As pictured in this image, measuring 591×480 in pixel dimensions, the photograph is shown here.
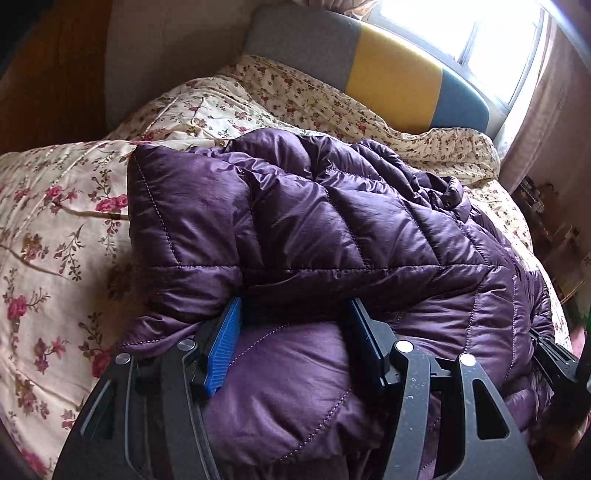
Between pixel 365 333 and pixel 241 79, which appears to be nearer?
pixel 365 333

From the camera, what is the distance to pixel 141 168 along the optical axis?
88 millimetres

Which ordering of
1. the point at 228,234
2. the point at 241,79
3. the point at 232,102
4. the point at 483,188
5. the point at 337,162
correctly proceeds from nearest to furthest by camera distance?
the point at 228,234, the point at 337,162, the point at 232,102, the point at 241,79, the point at 483,188

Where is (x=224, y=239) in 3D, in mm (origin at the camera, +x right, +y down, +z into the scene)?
(-30, -3, 96)

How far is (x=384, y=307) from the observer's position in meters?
0.12

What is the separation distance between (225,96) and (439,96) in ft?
2.66

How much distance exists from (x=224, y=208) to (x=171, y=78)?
1.15 meters

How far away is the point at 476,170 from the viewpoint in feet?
2.40

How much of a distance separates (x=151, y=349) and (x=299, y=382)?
0.192ft

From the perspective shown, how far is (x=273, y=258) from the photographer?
0.10 meters

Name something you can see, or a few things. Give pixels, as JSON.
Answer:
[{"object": "cream floral duvet", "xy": [55, 236]}, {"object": "bright window", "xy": [477, 41]}]

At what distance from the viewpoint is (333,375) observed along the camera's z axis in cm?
7.9

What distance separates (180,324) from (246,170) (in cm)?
8.5

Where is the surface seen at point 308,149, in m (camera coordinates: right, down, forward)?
(0.012, -0.080, 0.174)

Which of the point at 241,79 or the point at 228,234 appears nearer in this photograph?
the point at 228,234

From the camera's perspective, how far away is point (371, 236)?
0.11m

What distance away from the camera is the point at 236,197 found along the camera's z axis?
0.343ft

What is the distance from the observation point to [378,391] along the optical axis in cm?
6.1
